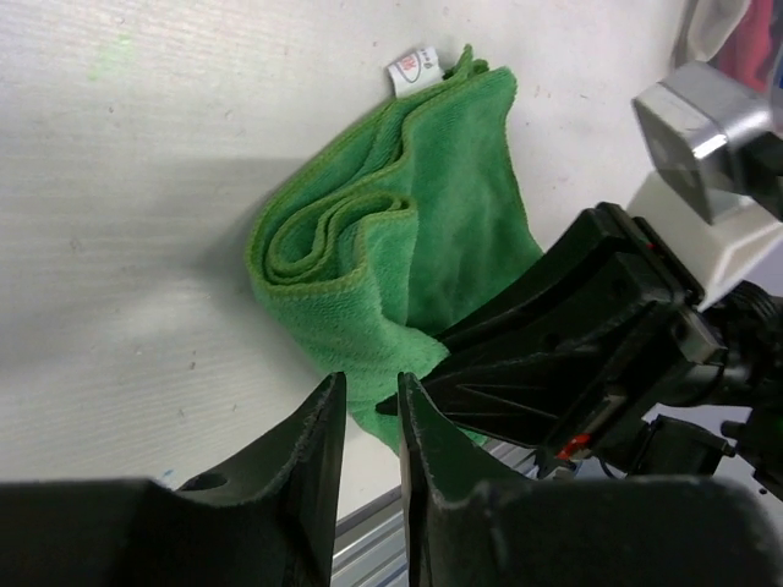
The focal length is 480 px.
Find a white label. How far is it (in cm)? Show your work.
Pixel: (417, 72)
Opposite edges: (408, 55), (422, 89)
Span in the image = sqrt((422 - 408)^2 + (89 - 55)^2) = 37 px
True span ≈ 1.6 cm
Depth = focal length * true span / span in the image = 480 * 1.6 / 37 = 20.8 cm
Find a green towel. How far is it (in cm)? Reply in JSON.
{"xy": [398, 231], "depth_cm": 18.4}
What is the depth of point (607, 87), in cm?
35.7
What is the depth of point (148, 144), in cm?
15.5
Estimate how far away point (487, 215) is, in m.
0.264
